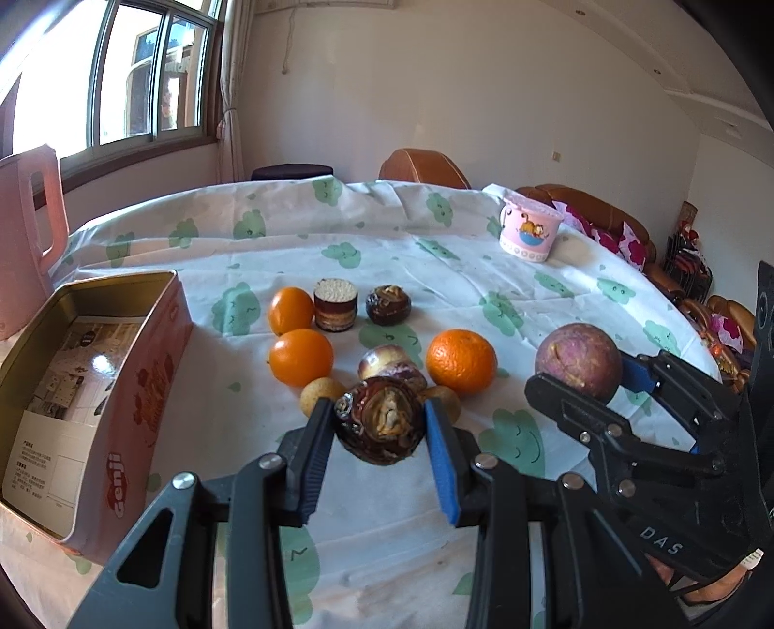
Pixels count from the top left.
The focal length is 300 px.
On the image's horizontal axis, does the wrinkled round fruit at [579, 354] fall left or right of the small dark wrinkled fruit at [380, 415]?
Right.
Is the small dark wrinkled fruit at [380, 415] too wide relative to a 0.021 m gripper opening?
Yes.
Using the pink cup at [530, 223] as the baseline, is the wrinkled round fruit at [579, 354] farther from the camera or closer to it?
Closer.
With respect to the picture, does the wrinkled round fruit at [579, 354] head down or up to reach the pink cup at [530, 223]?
Up.
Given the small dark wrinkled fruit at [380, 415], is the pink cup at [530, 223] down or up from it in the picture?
Up.
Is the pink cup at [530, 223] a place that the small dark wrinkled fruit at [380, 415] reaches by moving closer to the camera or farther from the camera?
Farther.
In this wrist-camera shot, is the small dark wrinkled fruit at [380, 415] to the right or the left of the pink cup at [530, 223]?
Left.
